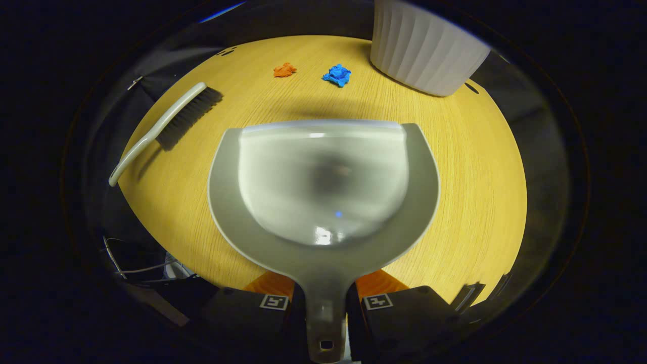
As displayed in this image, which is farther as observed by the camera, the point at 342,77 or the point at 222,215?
the point at 342,77

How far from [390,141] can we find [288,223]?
0.144m

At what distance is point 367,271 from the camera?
9.4 cm

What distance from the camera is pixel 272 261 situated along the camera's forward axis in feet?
0.339

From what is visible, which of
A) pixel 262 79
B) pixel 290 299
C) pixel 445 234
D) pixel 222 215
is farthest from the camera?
pixel 262 79

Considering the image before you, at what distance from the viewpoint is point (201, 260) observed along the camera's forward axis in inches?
5.08

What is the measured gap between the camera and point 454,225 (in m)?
0.133

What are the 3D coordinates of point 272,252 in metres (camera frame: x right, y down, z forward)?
(-0.042, 0.060, 0.115)

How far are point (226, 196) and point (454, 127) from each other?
312 mm

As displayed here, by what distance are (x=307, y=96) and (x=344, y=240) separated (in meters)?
0.207

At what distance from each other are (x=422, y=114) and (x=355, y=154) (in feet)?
0.447

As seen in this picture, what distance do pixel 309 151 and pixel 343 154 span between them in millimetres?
36

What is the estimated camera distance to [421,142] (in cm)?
13.5

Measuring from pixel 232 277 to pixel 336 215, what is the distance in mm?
136

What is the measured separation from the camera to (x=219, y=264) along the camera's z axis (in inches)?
5.09

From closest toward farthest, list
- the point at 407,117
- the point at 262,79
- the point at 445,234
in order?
the point at 445,234
the point at 407,117
the point at 262,79

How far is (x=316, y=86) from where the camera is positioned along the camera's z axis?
197mm

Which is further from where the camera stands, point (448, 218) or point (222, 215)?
point (448, 218)

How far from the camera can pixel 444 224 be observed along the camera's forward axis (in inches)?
5.30

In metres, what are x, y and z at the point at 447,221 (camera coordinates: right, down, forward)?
(0.134, 0.044, 0.135)

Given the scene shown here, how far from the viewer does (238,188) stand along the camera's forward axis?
0.152 metres

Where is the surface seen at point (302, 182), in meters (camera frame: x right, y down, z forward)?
(-0.022, -0.004, 0.157)

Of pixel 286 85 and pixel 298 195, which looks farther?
pixel 286 85
